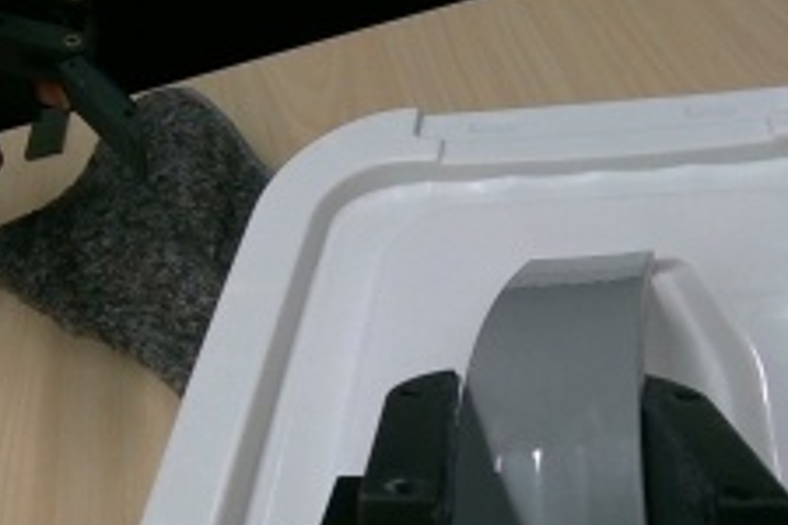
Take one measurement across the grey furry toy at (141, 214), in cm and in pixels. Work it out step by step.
True size ~ 13.1 cm
Edges: (74, 334), (206, 99)
Size in pixels = sqrt((206 - 74)**2 + (334 - 99)**2) = 270 px
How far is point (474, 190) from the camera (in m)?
0.194
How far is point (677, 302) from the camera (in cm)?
16.4
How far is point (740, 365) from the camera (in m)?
0.160
